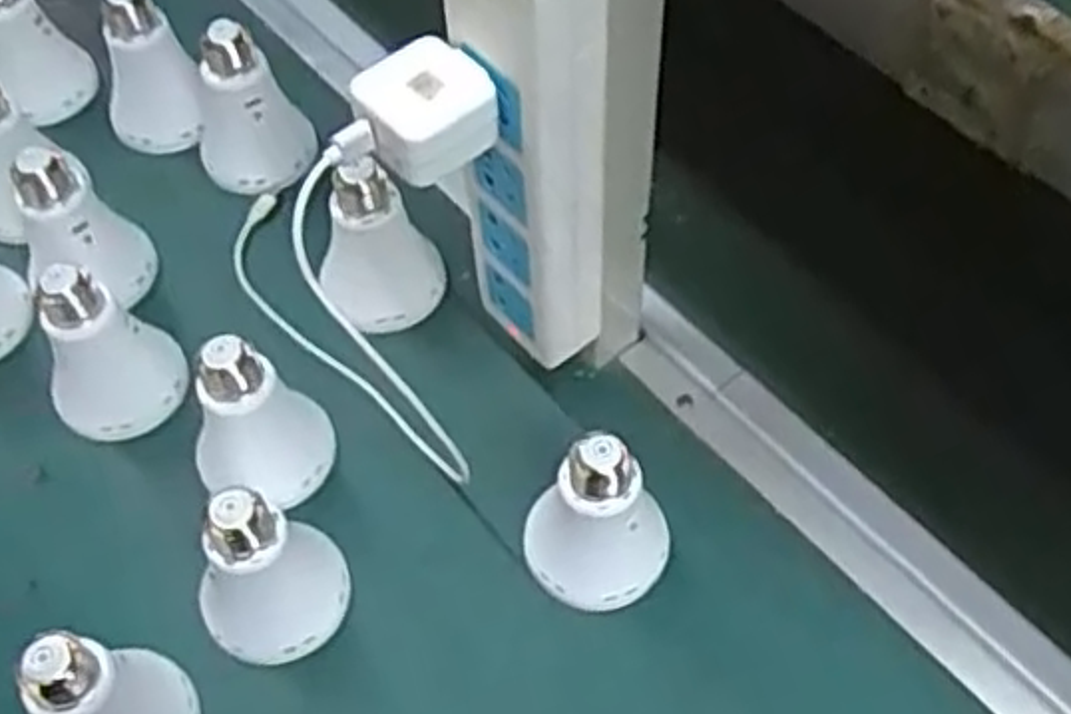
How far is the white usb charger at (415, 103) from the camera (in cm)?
42.6
